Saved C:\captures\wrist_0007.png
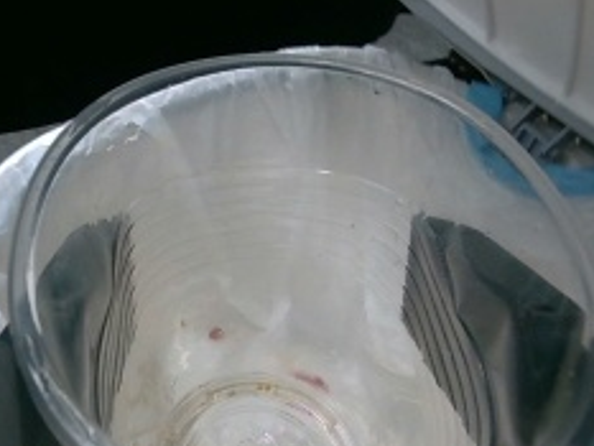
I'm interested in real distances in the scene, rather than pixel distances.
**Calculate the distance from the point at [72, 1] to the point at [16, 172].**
80.7 centimetres

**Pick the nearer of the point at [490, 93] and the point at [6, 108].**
the point at [490, 93]

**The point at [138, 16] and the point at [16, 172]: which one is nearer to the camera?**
the point at [16, 172]

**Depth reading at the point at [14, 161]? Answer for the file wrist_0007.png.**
17.0 centimetres

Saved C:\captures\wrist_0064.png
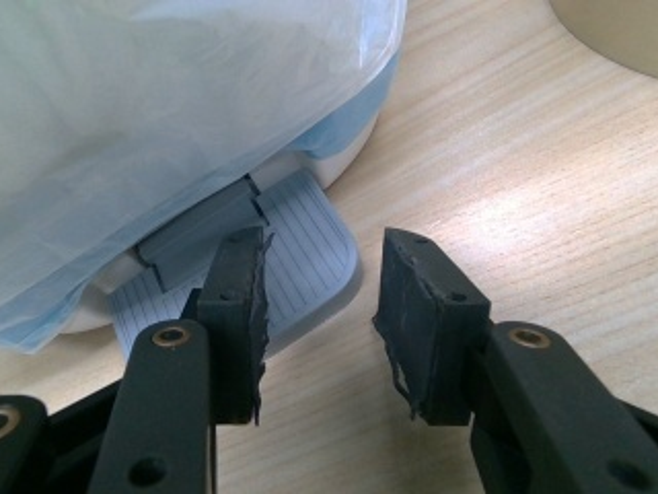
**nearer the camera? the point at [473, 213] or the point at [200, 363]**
the point at [200, 363]

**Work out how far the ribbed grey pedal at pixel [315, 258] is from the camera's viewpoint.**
11.5 centimetres

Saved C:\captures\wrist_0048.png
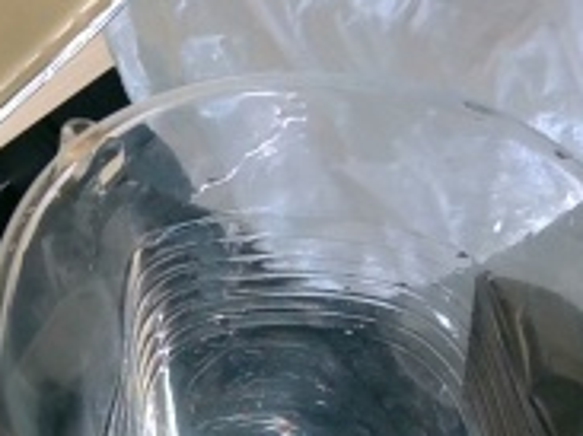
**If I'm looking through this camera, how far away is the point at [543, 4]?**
38.0 centimetres

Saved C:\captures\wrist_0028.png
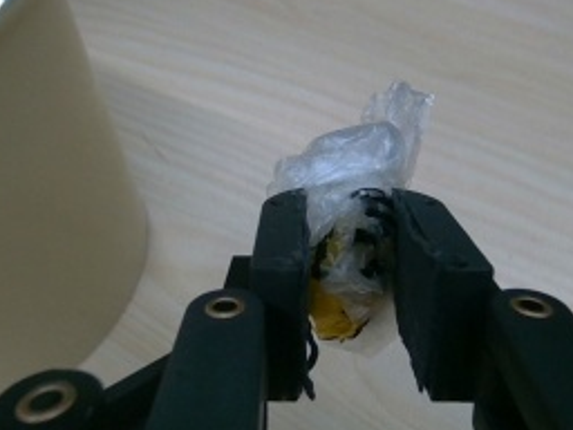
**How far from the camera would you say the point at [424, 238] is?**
8.5 centimetres

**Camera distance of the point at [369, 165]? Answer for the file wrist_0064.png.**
13.9 centimetres

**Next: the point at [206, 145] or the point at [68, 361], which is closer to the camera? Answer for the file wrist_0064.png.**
the point at [206, 145]

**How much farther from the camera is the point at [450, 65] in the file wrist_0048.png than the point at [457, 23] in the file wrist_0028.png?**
10.6 centimetres

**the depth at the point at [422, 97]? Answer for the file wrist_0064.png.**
14.7 centimetres

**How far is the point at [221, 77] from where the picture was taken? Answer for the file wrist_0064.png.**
7.1 centimetres

